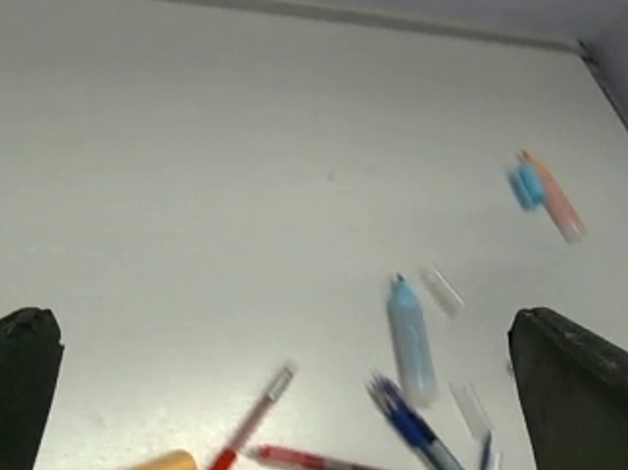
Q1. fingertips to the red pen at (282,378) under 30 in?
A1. yep

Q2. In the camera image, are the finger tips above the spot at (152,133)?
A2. nope

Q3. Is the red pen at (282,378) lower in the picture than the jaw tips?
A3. yep

